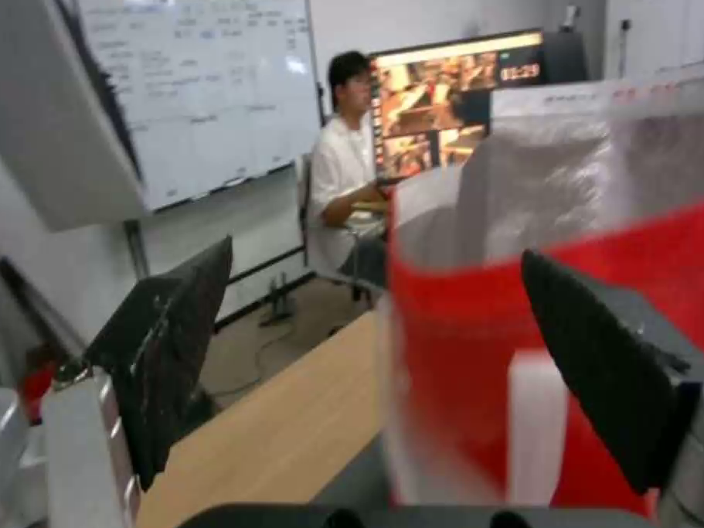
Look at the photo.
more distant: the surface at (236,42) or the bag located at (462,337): surface at (236,42)
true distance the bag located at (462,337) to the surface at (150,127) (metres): 2.78
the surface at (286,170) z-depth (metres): 3.38
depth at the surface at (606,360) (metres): 0.09
